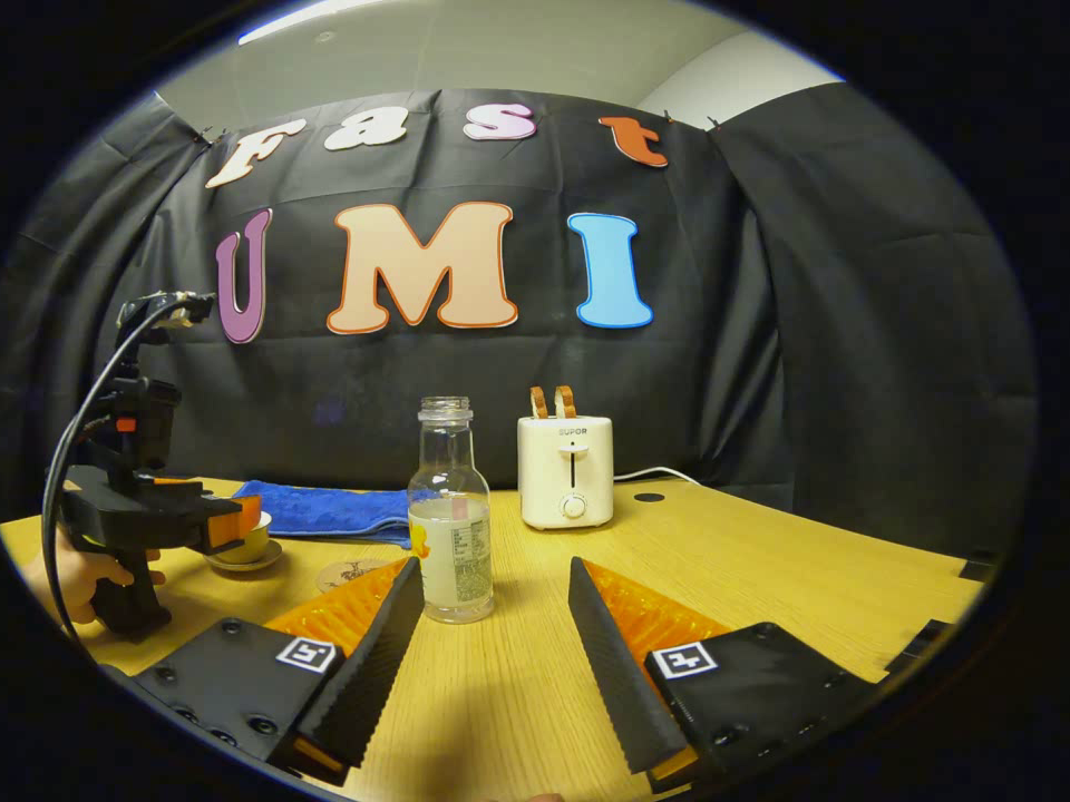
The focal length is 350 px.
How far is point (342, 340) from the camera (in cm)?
64.2
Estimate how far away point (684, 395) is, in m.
0.703
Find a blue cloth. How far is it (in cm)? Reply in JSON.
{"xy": [311, 510], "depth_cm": 43.5}
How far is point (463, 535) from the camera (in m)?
0.235
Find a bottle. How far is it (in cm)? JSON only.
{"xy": [449, 519], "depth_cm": 23.4}
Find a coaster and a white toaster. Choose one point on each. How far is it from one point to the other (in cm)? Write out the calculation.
Coaster: at (341, 571), depth ~ 31.1 cm
White toaster: at (564, 443), depth ~ 45.1 cm
Difference across the image ~ 28.8 cm
Depth difference = 45.1 - 31.1 = 14.0 cm
Total distance = sqrt(difference across the image**2 + depth difference**2) = sqrt(28.8**2 + 14.0**2) = 32.0 cm
